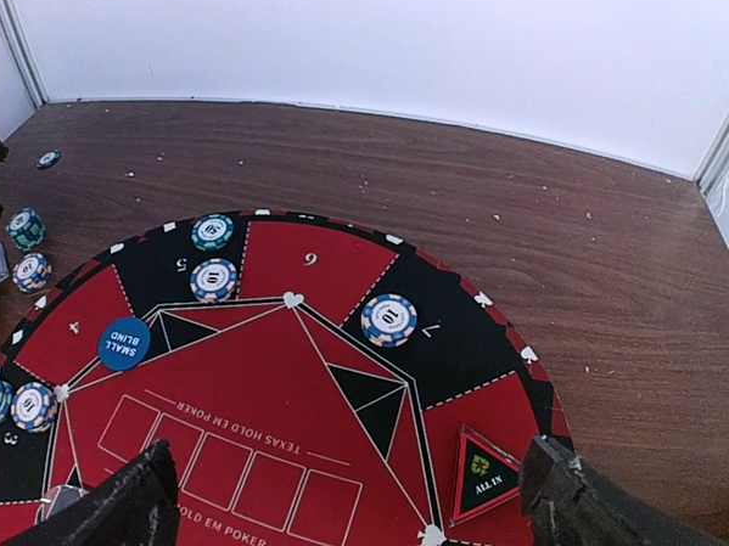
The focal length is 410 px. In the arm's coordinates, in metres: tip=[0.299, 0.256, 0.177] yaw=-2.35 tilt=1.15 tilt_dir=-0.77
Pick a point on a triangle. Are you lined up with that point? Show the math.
Triangle: pixel (362, 388)
Spot straight below the gripper: (356, 522)
Gap right in the image: about 0.005 m
Gap up in the image: about 0.092 m
Image right, in the arm's axes = (cos(yaw), sin(yaw)) = (cos(-2.35), sin(-2.35)) = (-0.703, -0.711)
Image up, in the arm's axes = (-sin(yaw), cos(yaw)) = (0.711, -0.703)
Move = gap right * image right + gap up * image up = 0.005 * (-0.703, -0.711) + 0.092 * (0.711, -0.703) = (0.062, -0.068) m
New position = tip + move = (0.299, 0.256) + (0.062, -0.068) = (0.361, 0.188) m
Distance to move = sqrt(0.062^2 + (-0.068)^2) = 0.092 m
Lined up (within 0.02 m)? 0.092 >= 0.02, so no
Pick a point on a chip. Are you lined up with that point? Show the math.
Chip: pixel (213, 279)
Spot straight below the gripper: (356, 522)
Gap right in the image: about -0.113 m
Gap up in the image: about 0.180 m
Image right, in the arm's axes = (cos(yaw), sin(yaw)) = (cos(-2.35), sin(-2.35)) = (-0.703, -0.711)
Image up, in the arm's axes = (-sin(yaw), cos(yaw)) = (0.711, -0.703)
Move = gap right * image right + gap up * image up = -0.113 * (-0.703, -0.711) + 0.180 * (0.711, -0.703) = (0.207, -0.046) m
New position = tip + move = (0.299, 0.256) + (0.207, -0.046) = (0.506, 0.210) m
Distance to move = sqrt(0.207^2 + (-0.046)^2) = 0.212 m
Lined up (within 0.02 m)? 0.212 >= 0.02, so no
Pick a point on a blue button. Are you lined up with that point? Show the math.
Blue button: pixel (124, 342)
Spot straight below the gripper: (356, 522)
Gap right in the image: about -0.182 m
Gap up in the image: about 0.121 m
Image right, in the arm's axes = (cos(yaw), sin(yaw)) = (cos(-2.35), sin(-2.35)) = (-0.703, -0.711)
Image up, in the arm's axes = (-sin(yaw), cos(yaw)) = (0.711, -0.703)
Move = gap right * image right + gap up * image up = -0.182 * (-0.703, -0.711) + 0.121 * (0.711, -0.703) = (0.214, 0.044) m
New position = tip + move = (0.299, 0.256) + (0.214, 0.044) = (0.513, 0.300) m
Distance to move = sqrt(0.214^2 + 0.044^2) = 0.218 m
Lined up (within 0.02 m)? 0.218 >= 0.02, so no
